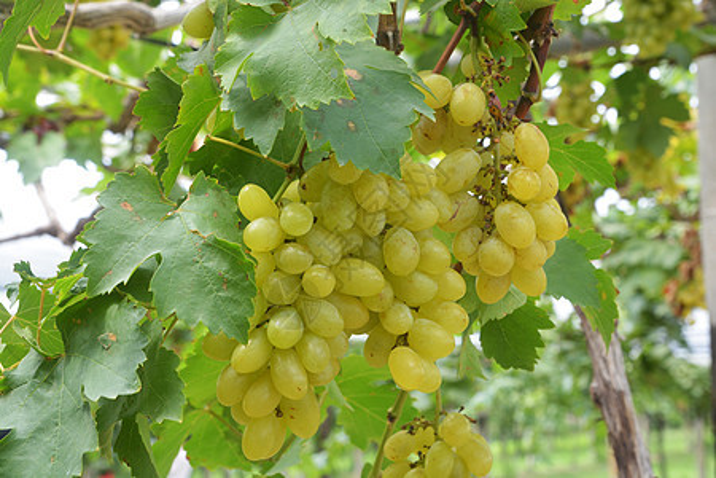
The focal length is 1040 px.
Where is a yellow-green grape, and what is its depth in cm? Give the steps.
Pixel: (357, 278)
Opposite edges: (333, 270), (382, 284)
Span in pixels = √((382 − 333)² + (284 − 270)²) = 51 px
Real span ≈ 2.2 cm
Depth = focal length × real span ÷ span in pixels = 1040 × 2.2 ÷ 51 = 44.9 cm
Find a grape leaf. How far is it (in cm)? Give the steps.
Pixel: (179, 249)
Opposite edges: (99, 199), (252, 303)
Span in pixels = √((252 − 99)² + (303 − 199)²) = 185 px
Real span ≈ 7.8 cm
Depth = focal length × real span ÷ span in pixels = 1040 × 7.8 ÷ 185 = 43.8 cm
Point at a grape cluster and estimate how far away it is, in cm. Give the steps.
Pixel: (492, 193)
Opposite edges: (441, 75), (533, 295)
Span in pixels = √((533 − 441)² + (295 − 75)²) = 238 px
Real span ≈ 10.8 cm
Depth = focal length × real span ÷ span in pixels = 1040 × 10.8 ÷ 238 = 47.2 cm
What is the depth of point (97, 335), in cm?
45.4
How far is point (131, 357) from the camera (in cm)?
44.2
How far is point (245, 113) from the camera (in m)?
0.45
